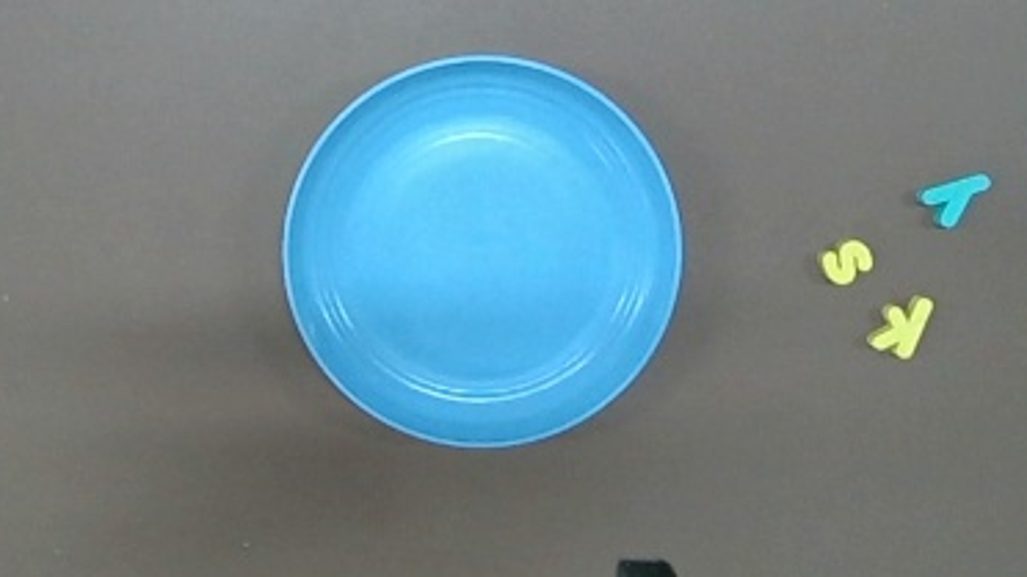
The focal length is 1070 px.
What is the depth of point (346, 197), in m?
0.545
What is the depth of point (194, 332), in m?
0.563
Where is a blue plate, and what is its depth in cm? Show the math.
Position in the image: (481, 236)
Opposite edges: (285, 251), (680, 251)
Size in pixels = 680 - 285 = 395 px
Real size ≈ 19.6 cm
Depth = focal length · real size / size in pixels = 1070 · 19.6 / 395 = 53.1 cm
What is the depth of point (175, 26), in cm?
54.9
